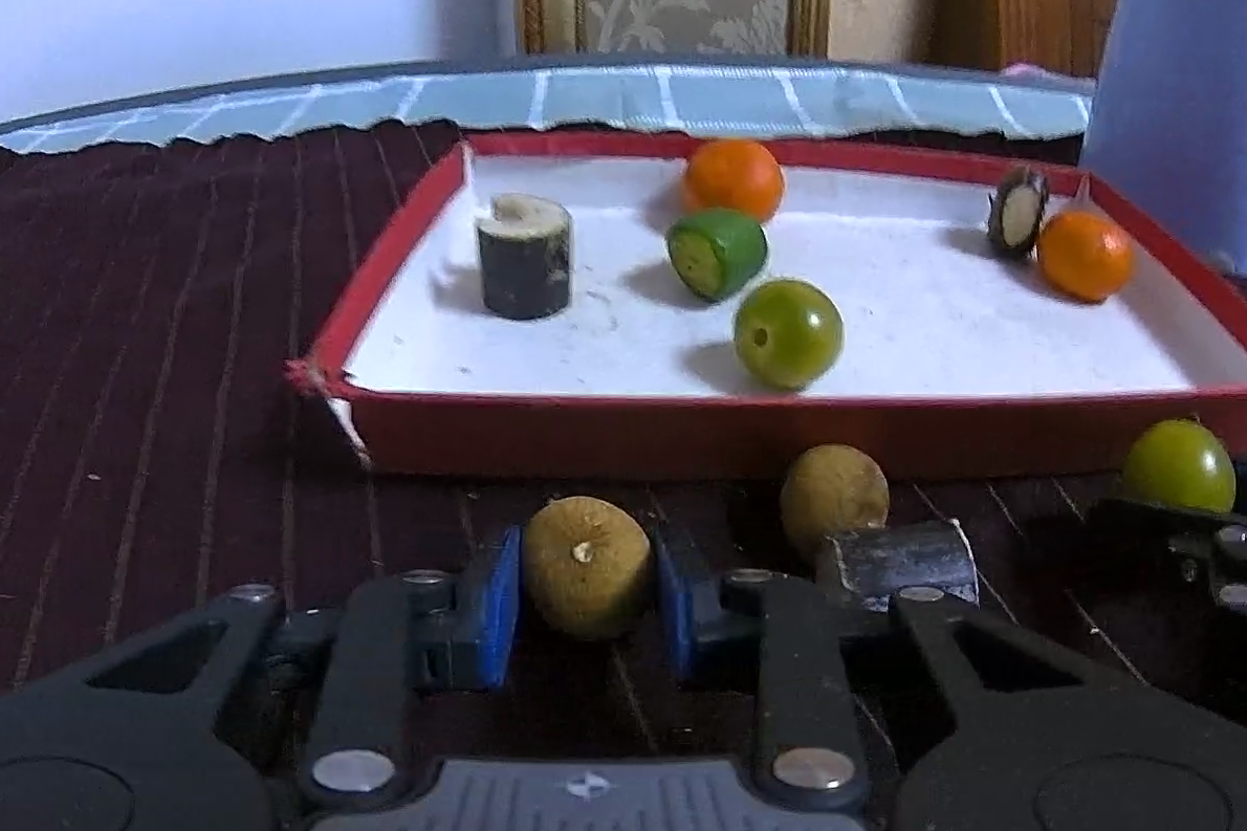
[request] If you read the photo like a line of English text, does the blue kettle come after or before the middle?
[reply] after
[request] Someone told to hand over the right one of the green fruit at column 788, row 328 and the blue kettle, as seen in this photo, gives the green fruit at column 788, row 328. Was that wrong?
[reply] yes
